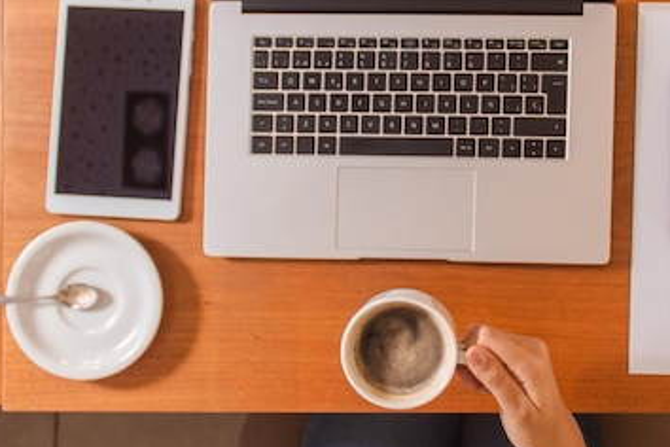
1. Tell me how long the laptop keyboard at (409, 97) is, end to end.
Approx. 10.4 inches.
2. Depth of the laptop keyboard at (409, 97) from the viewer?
Approx. 41.7 inches.
